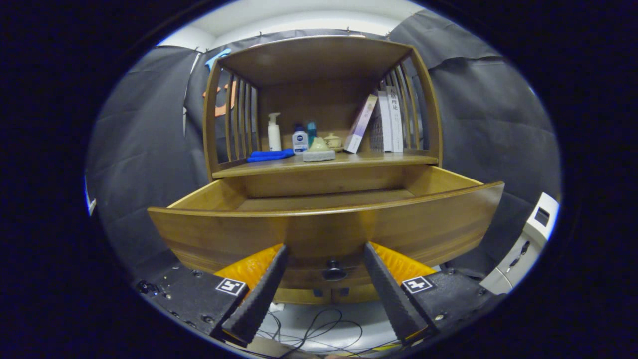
[request] how far is it the drawer at pixel (324,224) to the countertop at pixel (329,162)
(in centimetres) Round it.
[reply] About 22 centimetres
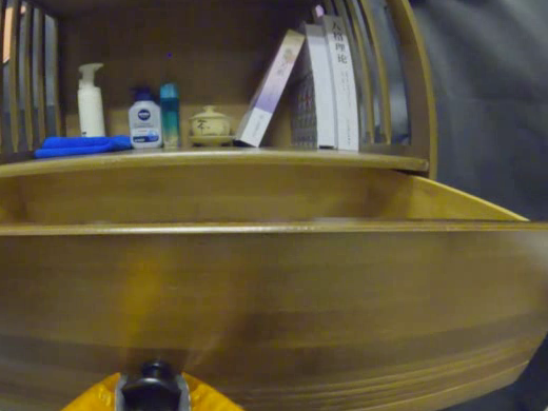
[request] how far is it the blue cloth at pixel (83,144) to the spot at (170,74)
(in centimetres) Round it.
[reply] About 25 centimetres
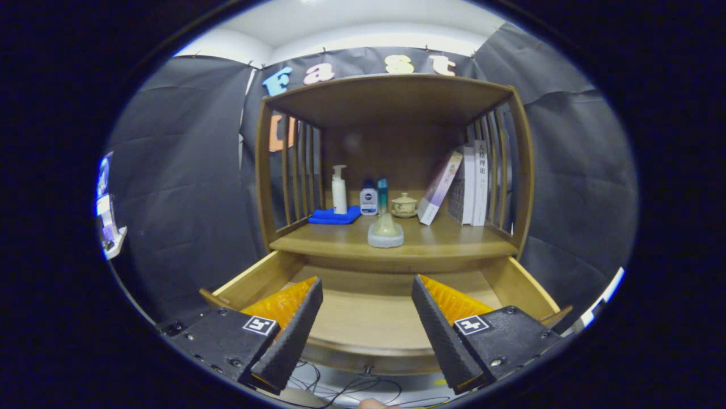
[request] how far is it the spot at (239,148) to the blue cloth at pixel (334,216)
(in centimetres) Round it.
[reply] About 100 centimetres
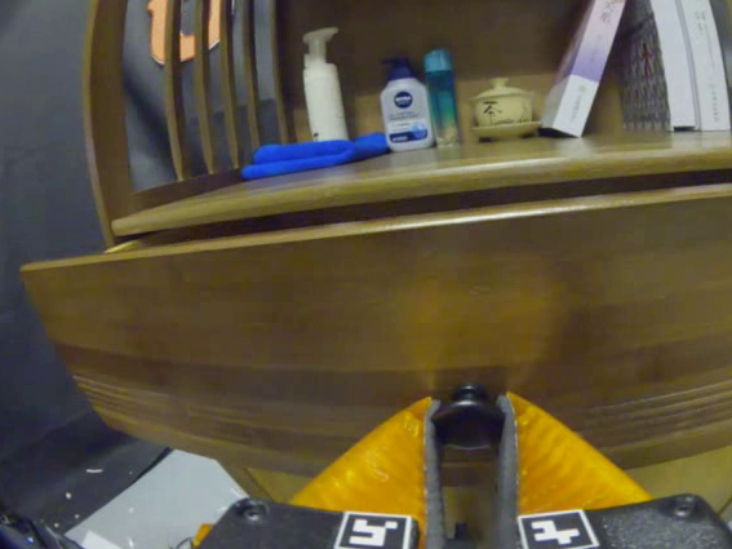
[request] how far is it the dark knob at pixel (467,415) to the blue cloth at pixel (315,155)
(in centimetres) Round it.
[reply] About 37 centimetres
